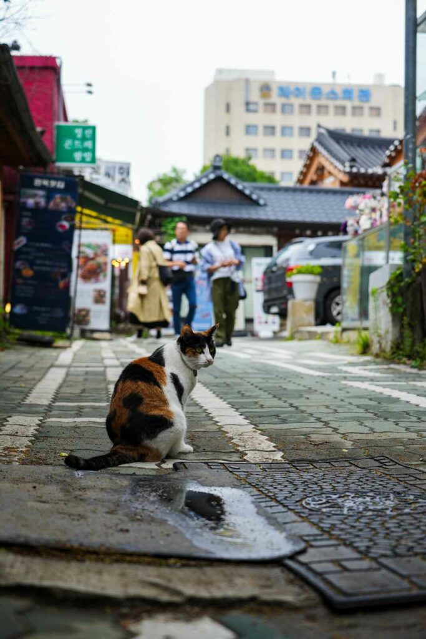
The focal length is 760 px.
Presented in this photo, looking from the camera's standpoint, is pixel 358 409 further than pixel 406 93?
No

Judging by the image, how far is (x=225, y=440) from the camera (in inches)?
180

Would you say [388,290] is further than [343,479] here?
Yes

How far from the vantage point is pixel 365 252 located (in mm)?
12688

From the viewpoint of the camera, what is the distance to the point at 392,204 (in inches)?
430

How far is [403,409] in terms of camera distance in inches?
228

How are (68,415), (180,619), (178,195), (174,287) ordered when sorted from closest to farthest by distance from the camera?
(180,619) → (68,415) → (174,287) → (178,195)

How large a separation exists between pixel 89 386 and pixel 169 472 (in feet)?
12.1

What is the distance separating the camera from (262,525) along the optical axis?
2756 millimetres

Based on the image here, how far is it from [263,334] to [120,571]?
21.6 meters

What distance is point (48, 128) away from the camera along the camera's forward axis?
2172 centimetres

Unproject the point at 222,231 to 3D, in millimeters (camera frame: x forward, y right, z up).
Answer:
(11422, 140, 1314)

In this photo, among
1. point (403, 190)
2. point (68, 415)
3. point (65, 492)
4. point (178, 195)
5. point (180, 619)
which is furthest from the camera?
point (178, 195)

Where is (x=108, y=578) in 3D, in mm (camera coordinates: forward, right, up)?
(2205, -303, -748)

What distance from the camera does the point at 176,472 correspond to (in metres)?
3.66

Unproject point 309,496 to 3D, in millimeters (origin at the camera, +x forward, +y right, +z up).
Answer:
(3207, 407, -744)

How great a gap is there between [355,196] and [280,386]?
35.8 ft

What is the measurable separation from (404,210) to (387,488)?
23.2 feet

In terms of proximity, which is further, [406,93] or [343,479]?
[406,93]

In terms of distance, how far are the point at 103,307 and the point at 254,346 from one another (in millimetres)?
5979

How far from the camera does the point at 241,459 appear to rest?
13.2 feet

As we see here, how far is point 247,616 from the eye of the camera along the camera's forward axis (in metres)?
2.03

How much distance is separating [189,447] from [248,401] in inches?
83.6
